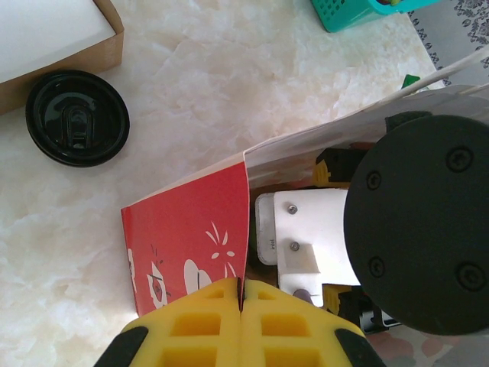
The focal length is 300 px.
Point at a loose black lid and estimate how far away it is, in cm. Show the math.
Position in the image: (76, 117)
Endpoints: (62, 163), (91, 74)
Size in the image = √((91 - 62)² + (163 - 74)²) = 94 px
Actual size ≈ 9.0 cm
Depth = focal length × actual size / size in the image = 300 × 9.0 / 94 = 28.7 cm
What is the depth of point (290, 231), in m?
0.17
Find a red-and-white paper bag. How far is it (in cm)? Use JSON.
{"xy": [187, 245], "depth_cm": 13.2}
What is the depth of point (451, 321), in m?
0.07
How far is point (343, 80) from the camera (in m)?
0.49
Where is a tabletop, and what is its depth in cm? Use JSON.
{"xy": [213, 84], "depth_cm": 39.0}
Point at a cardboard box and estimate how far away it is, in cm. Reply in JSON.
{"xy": [103, 57], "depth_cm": 30.8}
